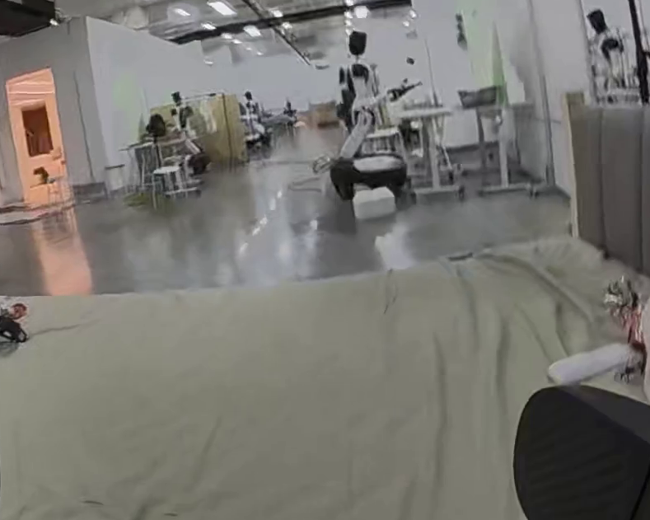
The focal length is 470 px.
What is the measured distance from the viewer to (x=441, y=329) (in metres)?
0.894

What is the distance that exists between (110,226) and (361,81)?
3.053m

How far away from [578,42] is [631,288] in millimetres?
2161

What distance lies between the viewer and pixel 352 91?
13.611 feet

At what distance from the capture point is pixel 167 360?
2.960 ft

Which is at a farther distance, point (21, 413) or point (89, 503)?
point (21, 413)

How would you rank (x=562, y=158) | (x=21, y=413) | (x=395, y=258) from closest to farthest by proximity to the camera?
(x=21, y=413), (x=395, y=258), (x=562, y=158)

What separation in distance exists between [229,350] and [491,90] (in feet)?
11.416

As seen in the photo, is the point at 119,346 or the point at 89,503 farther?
the point at 119,346

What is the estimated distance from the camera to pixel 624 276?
0.890 metres

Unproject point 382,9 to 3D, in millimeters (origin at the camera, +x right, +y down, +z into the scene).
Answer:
(998, -3862, 6601)

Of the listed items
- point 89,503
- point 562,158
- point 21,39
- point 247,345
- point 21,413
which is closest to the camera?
point 89,503

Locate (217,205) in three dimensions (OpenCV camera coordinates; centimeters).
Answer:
(-117.3, -58.3, 502.7)

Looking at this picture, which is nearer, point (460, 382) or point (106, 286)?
point (460, 382)

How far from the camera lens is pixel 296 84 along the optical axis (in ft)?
22.779

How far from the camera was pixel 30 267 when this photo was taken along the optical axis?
3.506 metres

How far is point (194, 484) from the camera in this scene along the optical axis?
56.6 centimetres

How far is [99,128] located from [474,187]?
5.496 m

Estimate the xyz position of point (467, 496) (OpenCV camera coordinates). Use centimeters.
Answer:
(17.0, 28.1, 50.2)

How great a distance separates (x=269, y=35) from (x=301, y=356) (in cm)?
702.4

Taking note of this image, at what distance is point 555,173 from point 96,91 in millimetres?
6339

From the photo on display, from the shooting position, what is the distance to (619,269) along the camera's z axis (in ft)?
3.058

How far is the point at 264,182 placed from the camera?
19.348 ft
